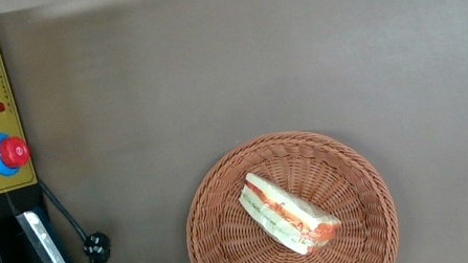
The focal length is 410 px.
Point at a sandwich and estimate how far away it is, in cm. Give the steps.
Pixel: (288, 216)
Edges: (273, 237), (295, 196)
Apparent size = √((295 - 273)² + (237 - 196)²) = 47 px
Physical size ≈ 5.8 cm
Distance = focal length · physical size / apparent size = 410 · 5.8 / 47 = 50.6 cm
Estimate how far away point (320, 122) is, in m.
0.599
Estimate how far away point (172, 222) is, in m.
0.616
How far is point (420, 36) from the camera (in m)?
0.585
